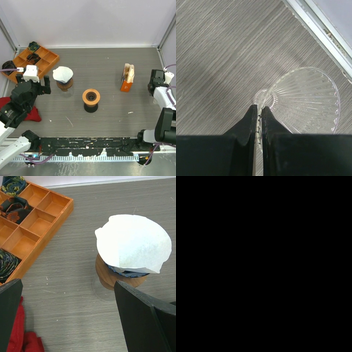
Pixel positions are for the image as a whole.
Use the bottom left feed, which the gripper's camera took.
Operator: In this image, is the plain white paper coffee filter located at <133, 243> narrower than 270 mm?
Robot: yep
Operator: Measure the plain white paper coffee filter located at <133, 243> to the brown wooden stand located at <105, 277>, straight line. Give it in mm. Roughly is fine. Just the number.
Robot: 77
